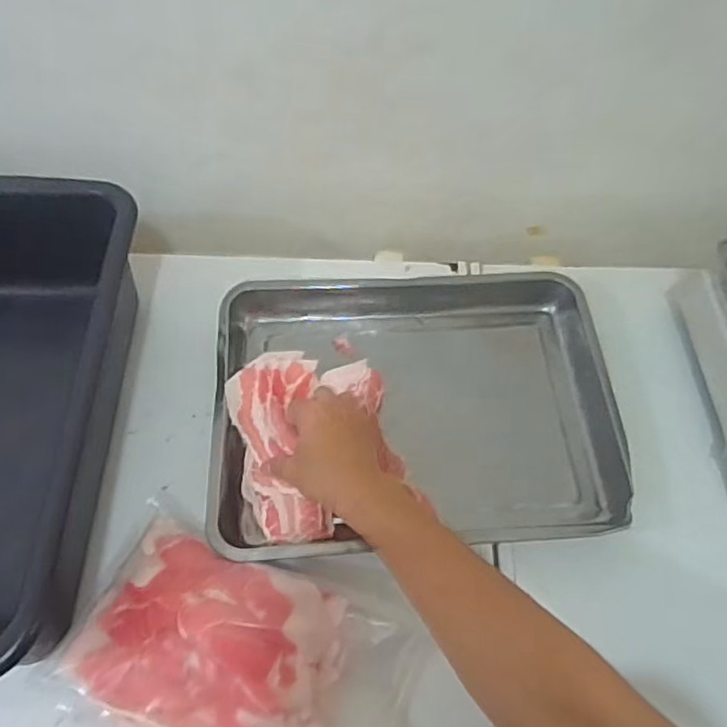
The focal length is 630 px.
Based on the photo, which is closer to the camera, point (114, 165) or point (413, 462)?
point (413, 462)

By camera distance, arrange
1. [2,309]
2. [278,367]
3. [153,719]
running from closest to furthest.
[153,719]
[278,367]
[2,309]

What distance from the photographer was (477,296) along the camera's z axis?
0.831 meters

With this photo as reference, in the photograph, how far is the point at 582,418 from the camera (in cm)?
71.4

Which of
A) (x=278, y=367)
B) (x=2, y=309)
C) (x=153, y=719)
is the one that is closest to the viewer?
(x=153, y=719)

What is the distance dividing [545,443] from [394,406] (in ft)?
0.592

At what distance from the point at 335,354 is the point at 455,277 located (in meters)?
0.197

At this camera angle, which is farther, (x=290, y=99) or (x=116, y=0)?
(x=290, y=99)

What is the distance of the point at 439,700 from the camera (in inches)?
22.06

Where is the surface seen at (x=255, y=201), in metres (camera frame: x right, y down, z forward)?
(-0.151, -0.222, 0.914)

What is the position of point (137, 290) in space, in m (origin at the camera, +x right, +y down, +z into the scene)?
(-0.281, -0.086, 0.806)

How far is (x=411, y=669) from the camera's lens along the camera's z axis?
0.569m

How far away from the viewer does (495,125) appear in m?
0.881

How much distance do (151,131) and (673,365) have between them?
0.716 metres

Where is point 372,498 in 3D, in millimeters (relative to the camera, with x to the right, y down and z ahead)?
(8, 116, 523)

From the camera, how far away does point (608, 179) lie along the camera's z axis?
2.944ft

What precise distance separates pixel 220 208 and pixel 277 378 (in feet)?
1.120

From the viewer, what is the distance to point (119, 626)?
552 millimetres

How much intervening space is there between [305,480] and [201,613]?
0.146 metres

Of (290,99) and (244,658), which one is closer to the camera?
(244,658)

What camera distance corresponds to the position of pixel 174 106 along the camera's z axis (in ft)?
2.689

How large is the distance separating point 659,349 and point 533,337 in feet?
0.520

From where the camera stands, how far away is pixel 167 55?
2.557 ft
